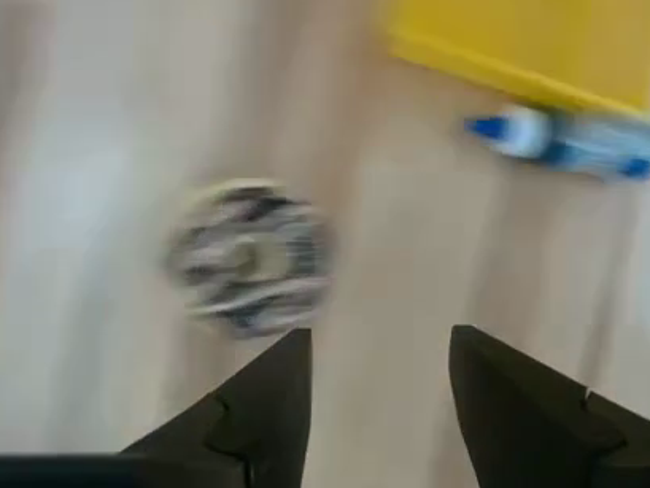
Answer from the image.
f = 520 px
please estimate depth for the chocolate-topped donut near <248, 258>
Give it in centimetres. about 26.5 cm
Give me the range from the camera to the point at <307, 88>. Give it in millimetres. about 297 mm
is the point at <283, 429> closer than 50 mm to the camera no
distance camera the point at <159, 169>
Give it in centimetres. about 28.4 cm
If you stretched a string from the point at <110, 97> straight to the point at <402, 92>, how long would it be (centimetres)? about 16.3 cm
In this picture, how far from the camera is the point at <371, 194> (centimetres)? about 30.7 cm
